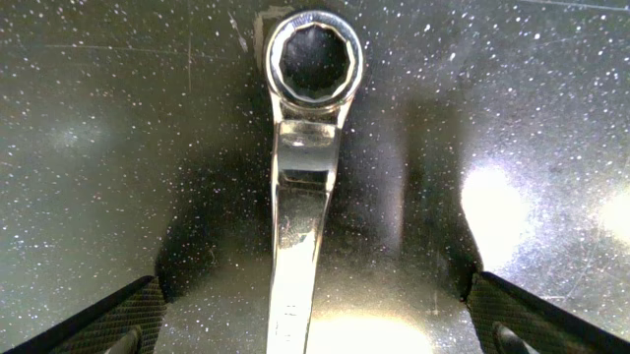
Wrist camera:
* **depth at point (473, 175):** 89 mm
* **camera range to point (31, 50):** 81 mm
* **camera range to point (372, 159):** 89 mm
